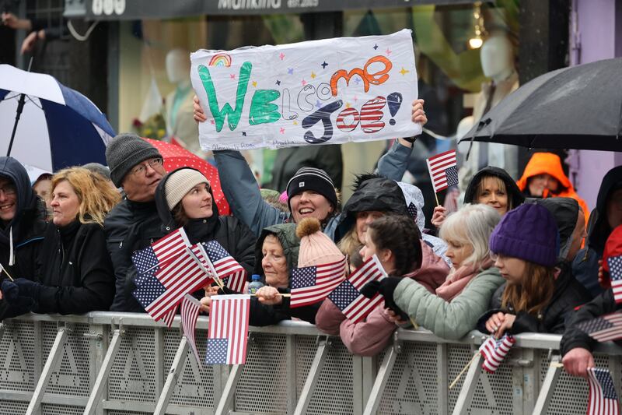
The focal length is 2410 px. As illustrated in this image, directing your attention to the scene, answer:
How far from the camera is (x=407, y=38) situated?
1534 centimetres

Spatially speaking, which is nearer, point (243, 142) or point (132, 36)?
point (243, 142)

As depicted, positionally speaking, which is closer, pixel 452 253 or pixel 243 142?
pixel 452 253

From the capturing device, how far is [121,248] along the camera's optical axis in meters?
15.1

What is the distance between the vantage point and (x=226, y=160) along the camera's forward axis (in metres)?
16.1

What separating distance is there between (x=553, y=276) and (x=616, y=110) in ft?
2.90

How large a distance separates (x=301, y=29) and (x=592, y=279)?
47.5 feet

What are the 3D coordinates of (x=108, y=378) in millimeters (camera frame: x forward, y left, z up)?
(14461, 1213, -1020)

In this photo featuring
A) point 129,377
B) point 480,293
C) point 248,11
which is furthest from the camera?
point 248,11

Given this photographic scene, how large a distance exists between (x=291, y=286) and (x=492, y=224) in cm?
146

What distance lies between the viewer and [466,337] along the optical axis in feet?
38.2

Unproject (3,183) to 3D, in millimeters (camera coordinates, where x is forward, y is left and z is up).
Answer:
(16609, 2116, 166)

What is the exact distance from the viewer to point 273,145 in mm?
15844

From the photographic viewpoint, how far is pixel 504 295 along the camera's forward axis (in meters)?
11.5

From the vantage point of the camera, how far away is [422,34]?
2653 centimetres

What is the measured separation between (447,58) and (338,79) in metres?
10.8

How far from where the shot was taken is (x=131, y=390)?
14320 millimetres

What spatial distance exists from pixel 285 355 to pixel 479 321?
1.90 m

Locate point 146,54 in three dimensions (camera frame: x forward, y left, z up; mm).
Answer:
(29891, 2036, 1887)

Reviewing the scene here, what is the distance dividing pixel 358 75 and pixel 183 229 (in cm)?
263

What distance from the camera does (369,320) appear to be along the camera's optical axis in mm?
12109

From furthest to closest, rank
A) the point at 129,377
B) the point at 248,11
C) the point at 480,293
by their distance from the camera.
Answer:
the point at 248,11 → the point at 129,377 → the point at 480,293

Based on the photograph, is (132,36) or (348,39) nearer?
(348,39)
